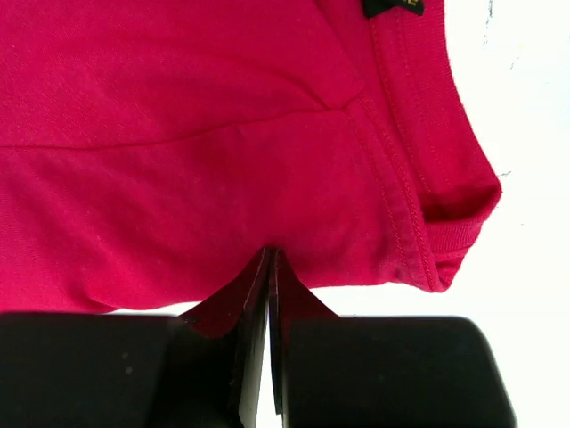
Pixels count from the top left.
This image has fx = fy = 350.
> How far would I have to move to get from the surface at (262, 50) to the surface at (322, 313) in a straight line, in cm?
8.1 centimeters.
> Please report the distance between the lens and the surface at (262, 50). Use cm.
10.8 centimeters.
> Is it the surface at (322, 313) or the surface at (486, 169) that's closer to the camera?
The surface at (322, 313).
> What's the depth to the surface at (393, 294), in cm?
16.7 centimeters.
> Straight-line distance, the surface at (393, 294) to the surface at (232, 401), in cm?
12.1 centimeters.
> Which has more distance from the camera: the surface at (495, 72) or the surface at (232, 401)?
The surface at (495, 72).
